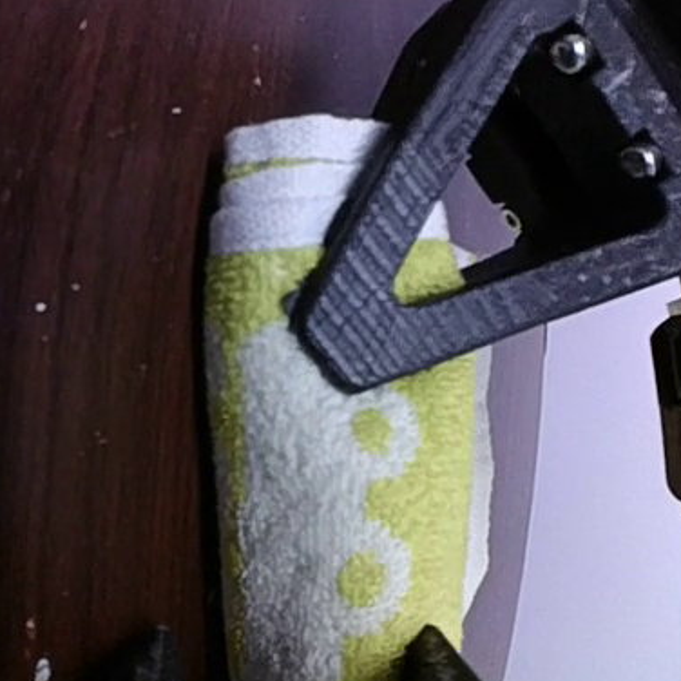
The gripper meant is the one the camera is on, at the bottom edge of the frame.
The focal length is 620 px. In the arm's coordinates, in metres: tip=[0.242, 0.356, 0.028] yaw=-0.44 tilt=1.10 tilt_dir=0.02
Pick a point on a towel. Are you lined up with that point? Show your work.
Towel: pixel (348, 493)
Going straight down, the gripper lands at: (292, 656)
Error right in the picture ≈ 0.002 m
Error up in the picture ≈ 0.030 m
Picture right, in the arm's axes = (cos(yaw), sin(yaw)) = (cos(-0.44), sin(-0.44)) = (0.905, -0.426)
Picture up, in the arm's axes = (-sin(yaw), cos(yaw)) = (0.426, 0.905)
Move = error right × picture right + error up × picture up = 0.002 × (0.905, -0.426) + 0.030 × (0.426, 0.905) = (0.015, 0.026) m
New position = tip + move = (0.242, 0.356) + (0.015, 0.026) = (0.257, 0.382) m
Length of the move = √(0.015² + 0.026²) = 0.030 m
Lined up (within 0.02 m)? 0.030 ≥ 0.02, so no
